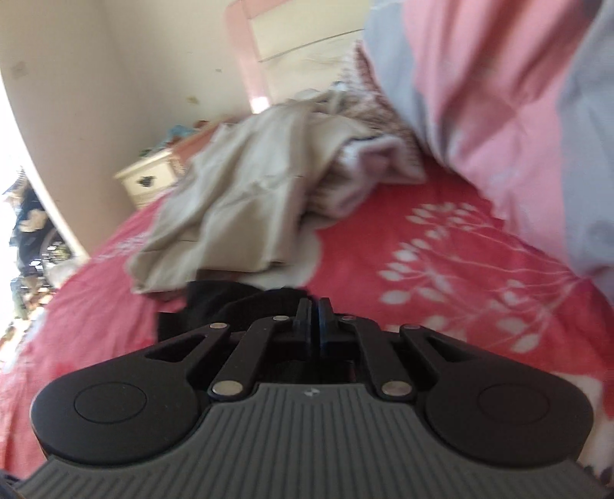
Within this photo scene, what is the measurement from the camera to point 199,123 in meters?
1.260

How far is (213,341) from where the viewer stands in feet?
0.254

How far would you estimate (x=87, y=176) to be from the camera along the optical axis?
110.7cm

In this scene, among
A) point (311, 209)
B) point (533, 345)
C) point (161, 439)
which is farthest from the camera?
point (311, 209)

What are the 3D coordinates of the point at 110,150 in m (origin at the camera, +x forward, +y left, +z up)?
(1.206, 1.093, 0.497)

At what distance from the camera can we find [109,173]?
122.0 centimetres

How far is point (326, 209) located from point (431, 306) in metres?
0.145

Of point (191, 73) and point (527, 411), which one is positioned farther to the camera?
point (191, 73)

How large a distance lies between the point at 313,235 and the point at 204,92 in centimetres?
121.9

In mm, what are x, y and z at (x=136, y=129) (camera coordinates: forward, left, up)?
(1329, 1014, 651)

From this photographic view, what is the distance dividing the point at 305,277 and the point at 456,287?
12.6 centimetres

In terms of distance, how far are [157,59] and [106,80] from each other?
0.344 meters

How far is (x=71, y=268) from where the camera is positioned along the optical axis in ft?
4.027

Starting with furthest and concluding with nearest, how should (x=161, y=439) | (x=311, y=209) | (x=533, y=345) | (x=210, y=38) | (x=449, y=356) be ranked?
1. (x=210, y=38)
2. (x=311, y=209)
3. (x=533, y=345)
4. (x=449, y=356)
5. (x=161, y=439)

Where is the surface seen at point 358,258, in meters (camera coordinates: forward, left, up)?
(0.246, -0.040, -0.014)

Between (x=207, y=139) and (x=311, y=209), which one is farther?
(x=207, y=139)

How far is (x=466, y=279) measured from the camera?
188 mm

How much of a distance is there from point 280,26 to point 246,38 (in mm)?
162

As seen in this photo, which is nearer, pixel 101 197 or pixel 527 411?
pixel 527 411

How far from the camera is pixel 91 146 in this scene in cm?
110.1

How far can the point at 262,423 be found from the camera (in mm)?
46

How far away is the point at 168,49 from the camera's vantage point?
1048 millimetres

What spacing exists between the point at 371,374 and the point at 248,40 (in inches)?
45.25
